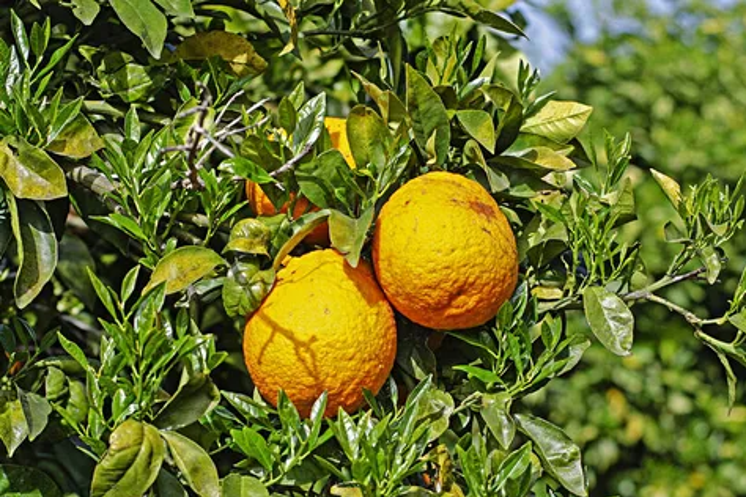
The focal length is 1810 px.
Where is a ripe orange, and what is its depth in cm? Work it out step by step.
Position in the image: (321, 334)
Endpoints: (291, 400), (362, 263)
Span in the image = √((362 - 291)² + (400 - 263)²) = 154 px
Real span ≈ 8.0 cm
Distance from the camera = focal length · real span / span in the image = 1810 · 8.0 / 154 = 94.0 cm
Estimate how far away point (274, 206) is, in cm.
96.4
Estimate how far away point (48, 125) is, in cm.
94.3
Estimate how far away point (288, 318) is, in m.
0.933
